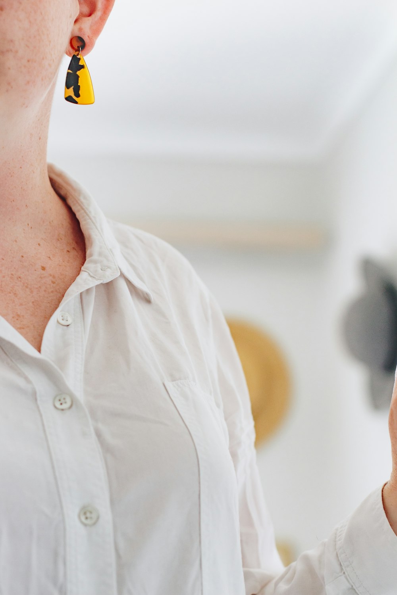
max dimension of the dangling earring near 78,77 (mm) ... 45
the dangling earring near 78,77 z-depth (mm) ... 587
